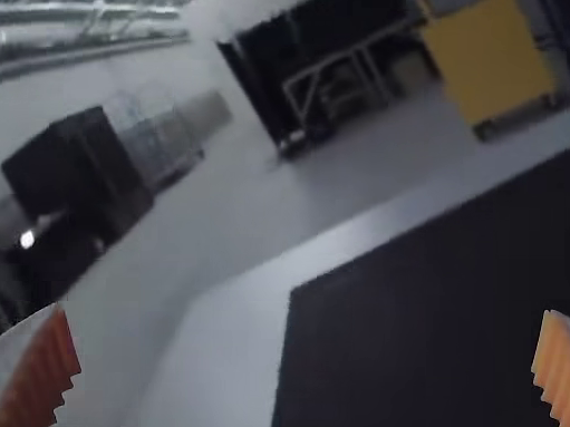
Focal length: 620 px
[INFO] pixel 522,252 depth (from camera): 27.1 in
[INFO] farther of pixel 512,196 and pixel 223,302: pixel 223,302
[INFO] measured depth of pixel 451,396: 20.4 in
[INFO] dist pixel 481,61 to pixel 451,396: 151.9 in
